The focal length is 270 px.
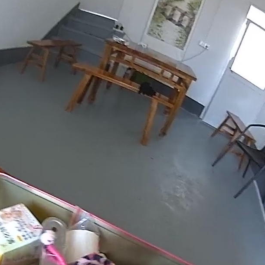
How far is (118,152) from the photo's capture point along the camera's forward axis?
2.152 metres

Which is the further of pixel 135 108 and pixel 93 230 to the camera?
pixel 135 108

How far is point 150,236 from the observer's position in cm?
146.2

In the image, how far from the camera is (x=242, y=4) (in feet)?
12.056

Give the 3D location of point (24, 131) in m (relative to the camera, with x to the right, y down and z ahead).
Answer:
(-0.784, -0.023, 1.865)

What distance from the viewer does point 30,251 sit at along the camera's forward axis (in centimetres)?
20.5

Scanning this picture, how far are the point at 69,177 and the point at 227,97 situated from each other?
3.297m

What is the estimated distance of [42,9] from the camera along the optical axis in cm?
327.4

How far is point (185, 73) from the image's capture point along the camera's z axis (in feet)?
8.788

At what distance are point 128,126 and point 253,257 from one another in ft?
5.520

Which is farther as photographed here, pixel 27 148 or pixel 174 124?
pixel 174 124

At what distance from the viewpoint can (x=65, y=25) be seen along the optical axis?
4037 millimetres

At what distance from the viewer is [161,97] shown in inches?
100.64

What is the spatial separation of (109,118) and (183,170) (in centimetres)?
89.3

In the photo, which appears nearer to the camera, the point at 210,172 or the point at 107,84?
the point at 210,172

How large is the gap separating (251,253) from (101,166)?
1339 millimetres

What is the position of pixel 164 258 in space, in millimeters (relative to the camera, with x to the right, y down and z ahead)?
(37, 122, 246)
